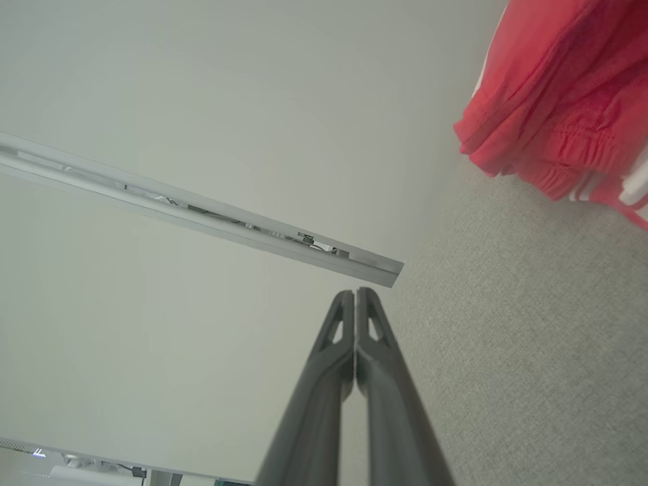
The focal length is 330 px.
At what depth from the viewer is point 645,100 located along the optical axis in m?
0.13

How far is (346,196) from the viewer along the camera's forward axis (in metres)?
0.69

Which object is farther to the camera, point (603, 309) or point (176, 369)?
point (176, 369)

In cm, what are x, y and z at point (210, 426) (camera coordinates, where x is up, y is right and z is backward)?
(-53.6, -33.1, -96.0)

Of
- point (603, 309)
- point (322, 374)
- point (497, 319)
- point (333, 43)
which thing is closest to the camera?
point (322, 374)

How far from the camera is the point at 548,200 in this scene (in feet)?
0.68

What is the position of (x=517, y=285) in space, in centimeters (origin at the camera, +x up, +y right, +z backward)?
(-2.7, 12.6, -20.5)

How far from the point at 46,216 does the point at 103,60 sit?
34.3cm

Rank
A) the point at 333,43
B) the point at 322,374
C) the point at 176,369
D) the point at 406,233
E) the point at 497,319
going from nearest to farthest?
the point at 322,374, the point at 497,319, the point at 333,43, the point at 406,233, the point at 176,369

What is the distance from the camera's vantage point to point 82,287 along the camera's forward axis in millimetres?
792

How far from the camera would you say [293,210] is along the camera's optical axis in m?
0.71

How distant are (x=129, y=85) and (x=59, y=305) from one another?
541 millimetres

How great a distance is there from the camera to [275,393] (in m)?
0.91

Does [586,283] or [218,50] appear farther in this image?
[218,50]

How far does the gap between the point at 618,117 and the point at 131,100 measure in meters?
0.72

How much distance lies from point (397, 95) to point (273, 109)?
0.23m

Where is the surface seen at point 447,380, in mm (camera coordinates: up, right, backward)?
(-105, 94, -241)

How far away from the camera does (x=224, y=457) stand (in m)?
1.02

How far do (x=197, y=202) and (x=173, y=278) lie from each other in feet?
0.63

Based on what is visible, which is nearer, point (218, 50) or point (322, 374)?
point (322, 374)

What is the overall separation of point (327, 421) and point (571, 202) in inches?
7.86

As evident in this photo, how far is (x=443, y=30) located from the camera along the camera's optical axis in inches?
22.35

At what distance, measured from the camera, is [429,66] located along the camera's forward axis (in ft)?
1.94
